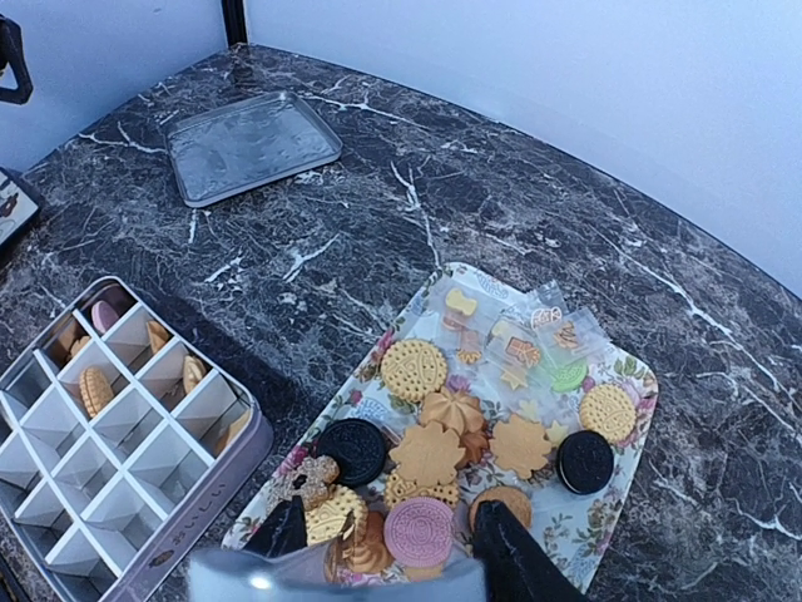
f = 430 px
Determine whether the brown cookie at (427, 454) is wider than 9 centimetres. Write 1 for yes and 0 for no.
0
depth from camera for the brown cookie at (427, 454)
It's about 25.3 centimetres away.
